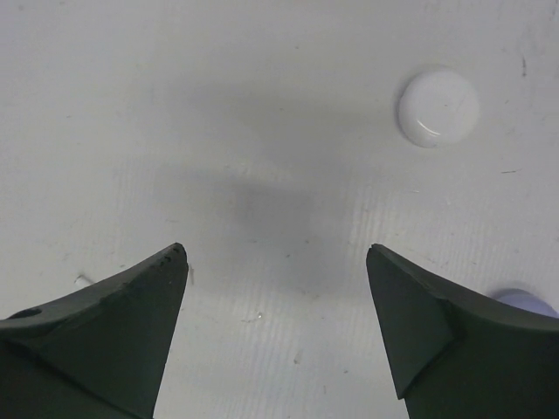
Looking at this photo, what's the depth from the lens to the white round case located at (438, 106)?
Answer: 8.2 inches.
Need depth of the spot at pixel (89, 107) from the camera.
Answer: 9.4 inches.
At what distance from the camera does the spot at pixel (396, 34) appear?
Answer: 8.8 inches.
